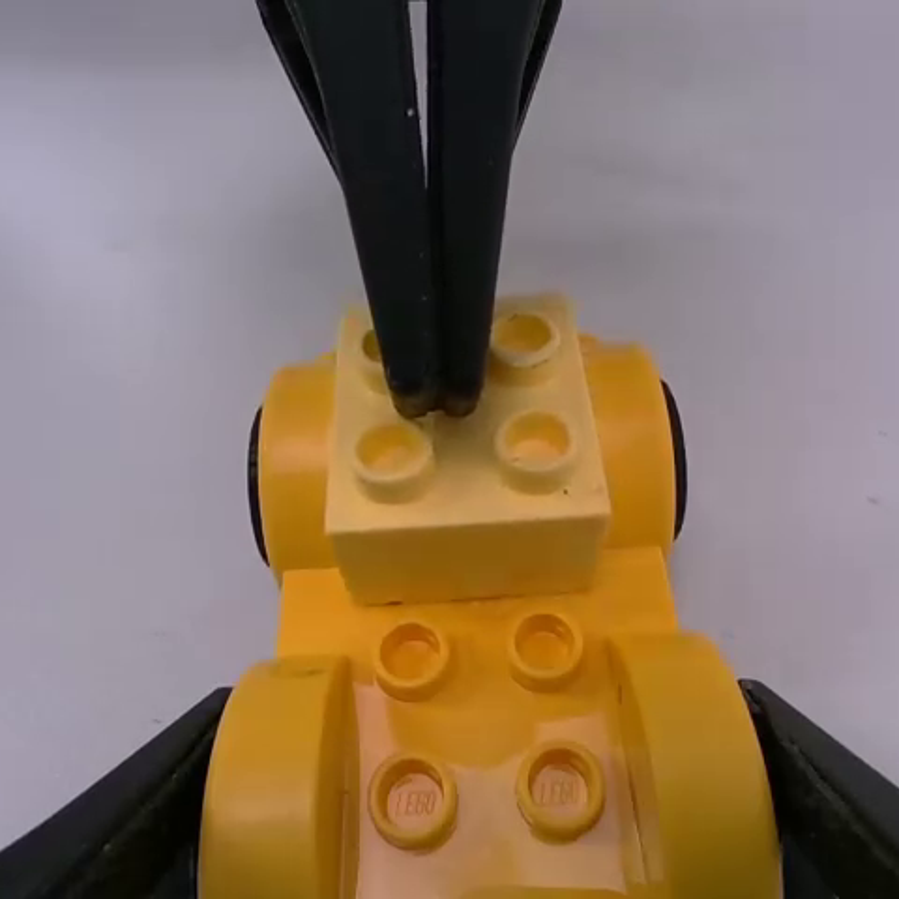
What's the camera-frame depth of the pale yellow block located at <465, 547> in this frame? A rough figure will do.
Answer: Roughly 0.09 m from the viewpoint.
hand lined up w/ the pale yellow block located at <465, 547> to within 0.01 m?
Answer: No
